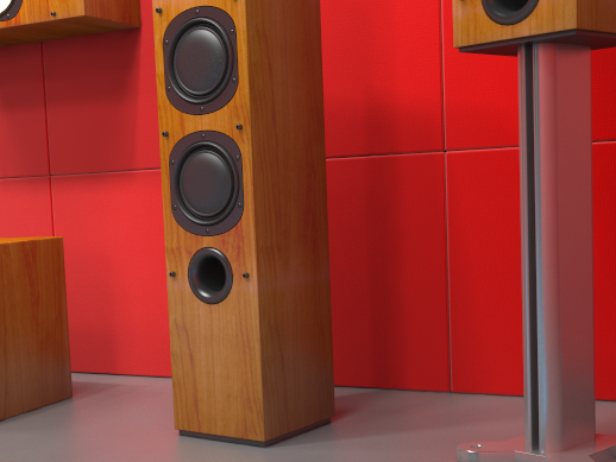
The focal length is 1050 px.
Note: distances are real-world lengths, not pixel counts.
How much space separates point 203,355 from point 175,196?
0.94 ft

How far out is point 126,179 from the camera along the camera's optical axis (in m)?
2.51

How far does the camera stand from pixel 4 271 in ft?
6.84

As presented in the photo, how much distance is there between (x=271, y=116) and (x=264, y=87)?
52 mm

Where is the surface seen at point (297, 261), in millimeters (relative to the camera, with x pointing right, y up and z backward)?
(-19, -55, -1881)

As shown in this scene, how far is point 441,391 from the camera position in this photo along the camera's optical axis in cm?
223

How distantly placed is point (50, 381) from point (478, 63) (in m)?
1.10

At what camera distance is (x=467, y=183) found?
2.19 m

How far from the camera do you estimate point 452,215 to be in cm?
220

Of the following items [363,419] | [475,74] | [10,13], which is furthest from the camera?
[10,13]

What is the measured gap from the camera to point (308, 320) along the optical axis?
1.91 meters

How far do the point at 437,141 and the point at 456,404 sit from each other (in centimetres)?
53

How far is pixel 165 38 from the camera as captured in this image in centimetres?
186

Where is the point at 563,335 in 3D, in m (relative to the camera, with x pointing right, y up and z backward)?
(0.38, -0.16, -1.64)

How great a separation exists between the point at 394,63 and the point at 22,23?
824 millimetres

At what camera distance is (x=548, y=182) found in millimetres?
1620

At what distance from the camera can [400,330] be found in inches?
89.0

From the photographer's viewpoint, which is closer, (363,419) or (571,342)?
(571,342)

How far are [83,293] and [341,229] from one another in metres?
0.71

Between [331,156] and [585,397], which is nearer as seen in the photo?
[585,397]

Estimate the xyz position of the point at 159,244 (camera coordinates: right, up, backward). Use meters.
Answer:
(-0.35, -0.03, -2.48)

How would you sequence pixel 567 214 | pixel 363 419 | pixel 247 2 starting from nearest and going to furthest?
1. pixel 567 214
2. pixel 247 2
3. pixel 363 419

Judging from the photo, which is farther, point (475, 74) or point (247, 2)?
point (475, 74)
